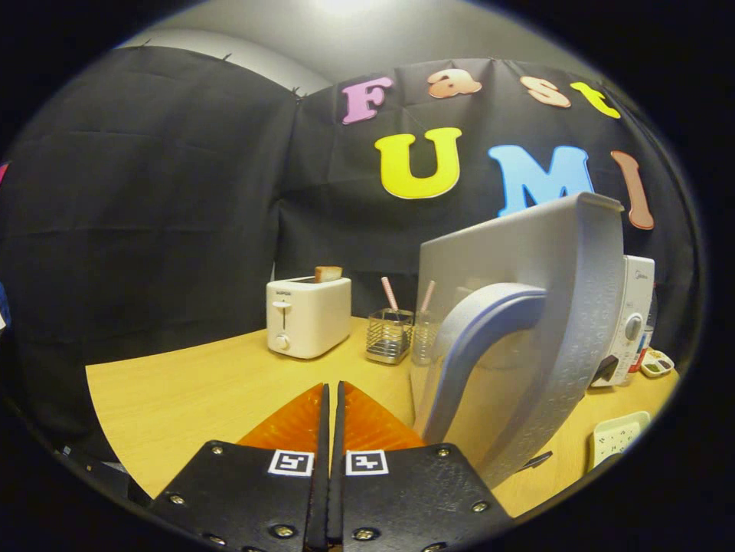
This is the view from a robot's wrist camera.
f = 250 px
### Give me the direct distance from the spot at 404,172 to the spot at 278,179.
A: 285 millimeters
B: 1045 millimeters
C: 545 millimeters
C

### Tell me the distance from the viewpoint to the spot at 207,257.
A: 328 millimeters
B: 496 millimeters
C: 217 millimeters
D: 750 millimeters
D

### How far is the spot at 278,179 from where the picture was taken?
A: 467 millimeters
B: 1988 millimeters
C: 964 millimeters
C

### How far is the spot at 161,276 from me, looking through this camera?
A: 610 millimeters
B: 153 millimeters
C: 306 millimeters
A

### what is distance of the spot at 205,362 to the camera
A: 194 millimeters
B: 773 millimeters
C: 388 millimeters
C

